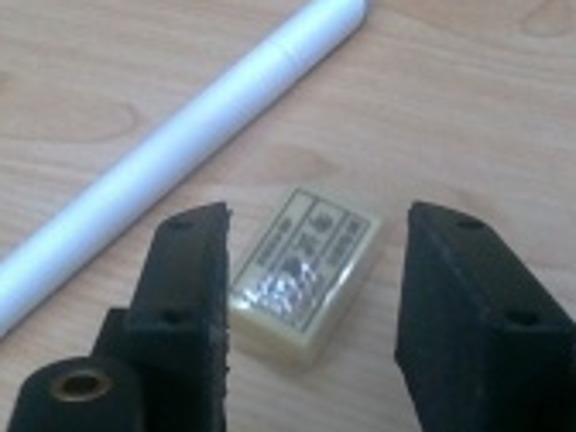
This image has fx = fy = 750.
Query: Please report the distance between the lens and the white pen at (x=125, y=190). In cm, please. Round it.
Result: 17 centimeters
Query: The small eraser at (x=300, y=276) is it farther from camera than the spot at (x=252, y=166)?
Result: no
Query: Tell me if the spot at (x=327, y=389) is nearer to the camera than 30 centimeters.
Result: yes
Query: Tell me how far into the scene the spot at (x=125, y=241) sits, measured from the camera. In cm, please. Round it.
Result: 17 centimeters
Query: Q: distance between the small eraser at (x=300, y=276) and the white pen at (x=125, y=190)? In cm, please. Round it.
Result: 5 centimeters
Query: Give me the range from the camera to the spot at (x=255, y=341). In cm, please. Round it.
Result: 15 centimeters
